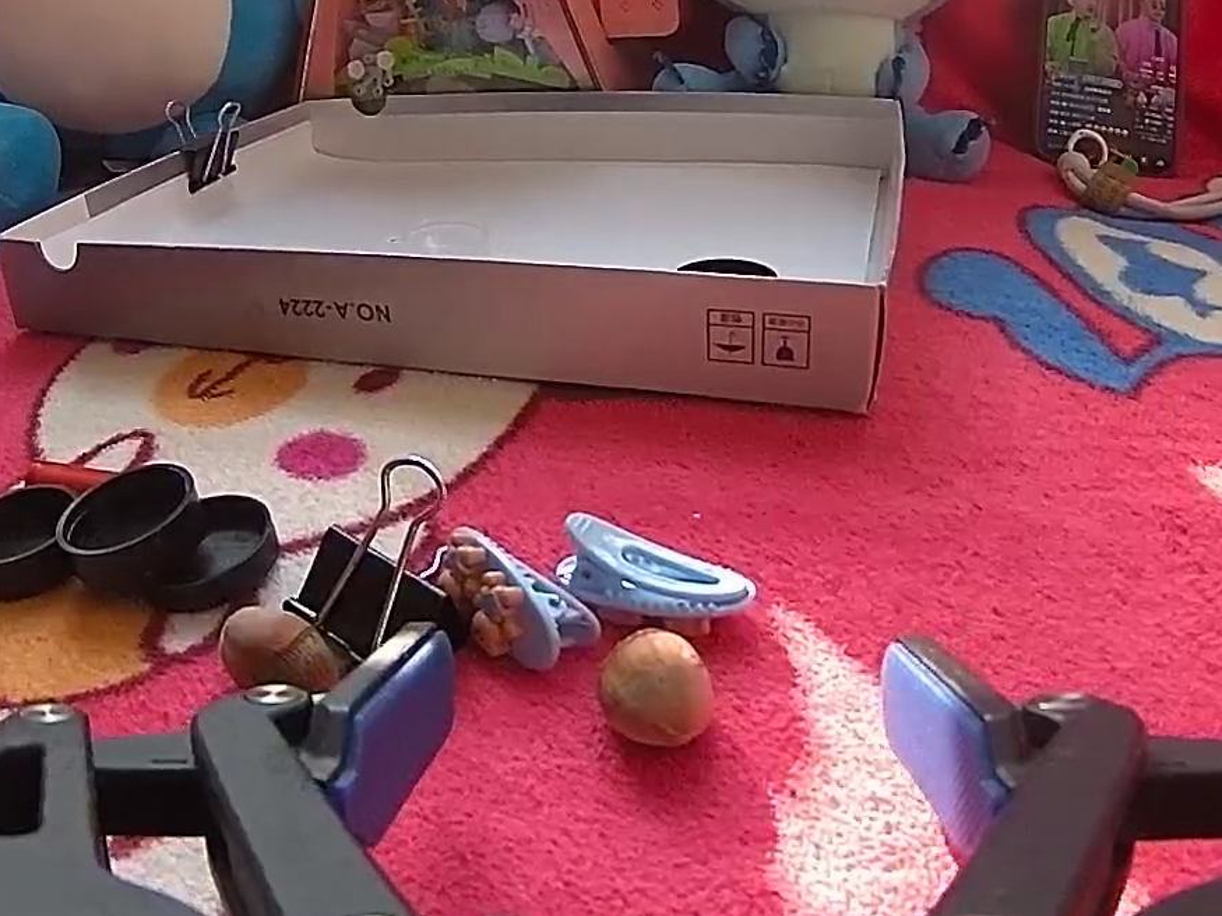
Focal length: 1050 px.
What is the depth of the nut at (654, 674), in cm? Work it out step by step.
Real size ≈ 2.0 cm
Edges: (654, 629), (654, 747)
Size in the image = 747 - 629 = 118 px
Distance from the camera = focal length * real size / size in the image = 1050 * 2.0 / 118 = 17.8 cm
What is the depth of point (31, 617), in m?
0.193
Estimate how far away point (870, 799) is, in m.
0.159
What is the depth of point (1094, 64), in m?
0.488
